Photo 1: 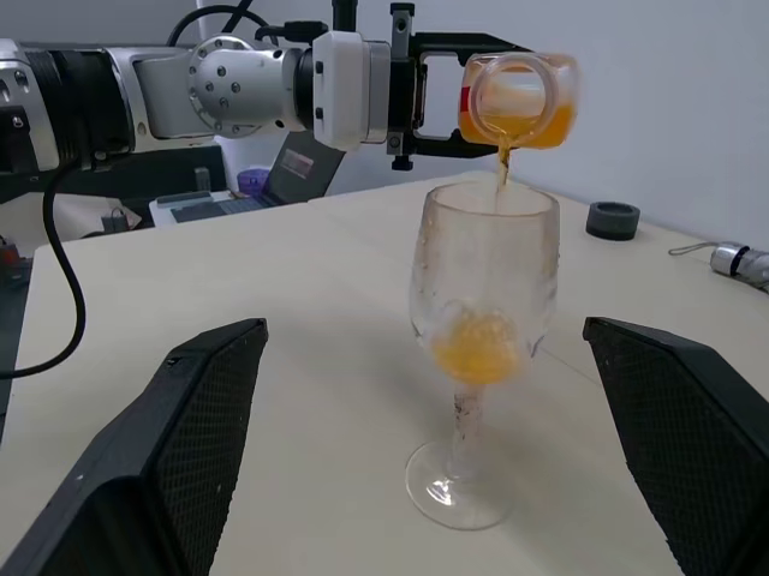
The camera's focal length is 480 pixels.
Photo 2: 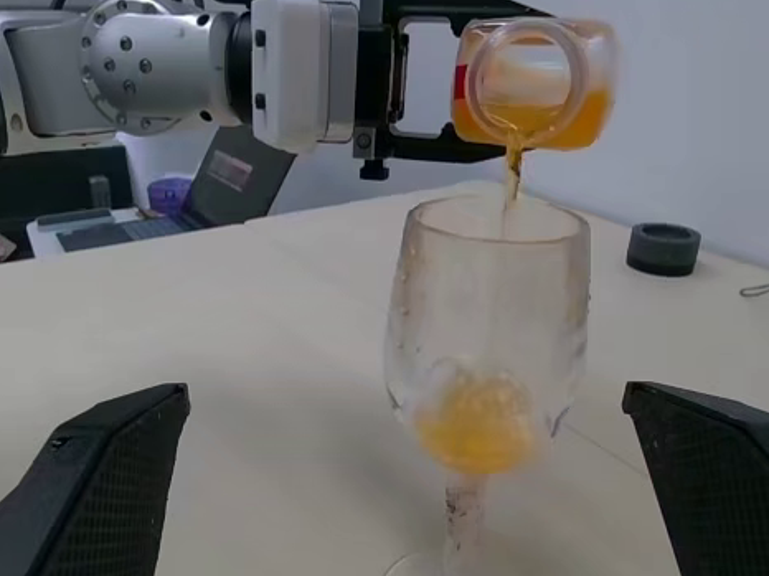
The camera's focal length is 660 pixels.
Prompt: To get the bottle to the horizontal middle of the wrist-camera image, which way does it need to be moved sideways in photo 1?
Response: Left.

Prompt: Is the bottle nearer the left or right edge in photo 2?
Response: Right.

